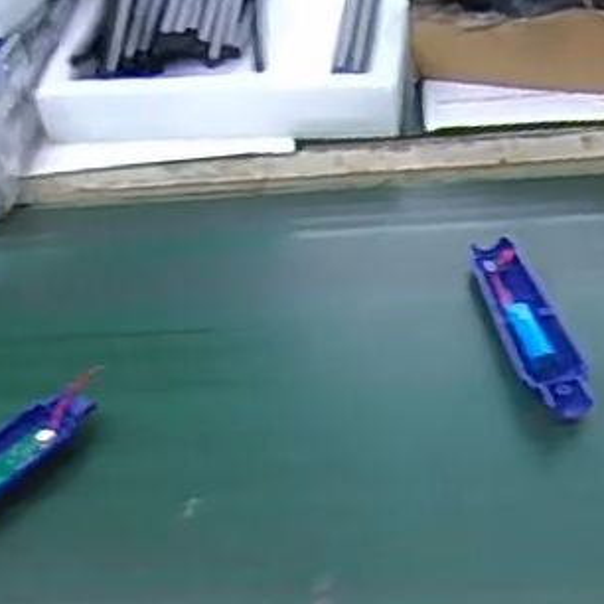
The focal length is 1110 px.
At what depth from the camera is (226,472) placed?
0.638 metres

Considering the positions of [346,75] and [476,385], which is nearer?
[476,385]

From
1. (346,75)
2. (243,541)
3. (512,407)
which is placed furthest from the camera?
(346,75)

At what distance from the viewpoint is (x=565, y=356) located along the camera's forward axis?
668 millimetres

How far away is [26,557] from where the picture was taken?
2.026 ft

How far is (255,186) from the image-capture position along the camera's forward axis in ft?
2.860

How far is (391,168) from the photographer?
2.851 ft

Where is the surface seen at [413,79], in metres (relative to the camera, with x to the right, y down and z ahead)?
(0.090, -0.175, 0.920)

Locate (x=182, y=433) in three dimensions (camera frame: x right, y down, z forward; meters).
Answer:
(-0.071, 0.079, 0.658)

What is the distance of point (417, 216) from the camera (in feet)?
2.661

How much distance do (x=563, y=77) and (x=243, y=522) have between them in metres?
0.450

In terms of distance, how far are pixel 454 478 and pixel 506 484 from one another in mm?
30

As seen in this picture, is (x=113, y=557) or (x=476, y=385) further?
(x=476, y=385)

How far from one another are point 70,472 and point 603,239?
38.8 cm

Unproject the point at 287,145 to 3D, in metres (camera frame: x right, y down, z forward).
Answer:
(-0.011, -0.119, 0.886)

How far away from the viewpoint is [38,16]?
93.7 cm

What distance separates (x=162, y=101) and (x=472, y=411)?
40.2 centimetres

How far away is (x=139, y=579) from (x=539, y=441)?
0.817 feet

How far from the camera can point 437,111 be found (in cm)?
90.3

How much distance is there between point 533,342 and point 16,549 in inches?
13.06

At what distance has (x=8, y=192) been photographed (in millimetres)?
860

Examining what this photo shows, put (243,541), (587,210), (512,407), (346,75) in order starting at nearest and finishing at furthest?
1. (243,541)
2. (512,407)
3. (587,210)
4. (346,75)
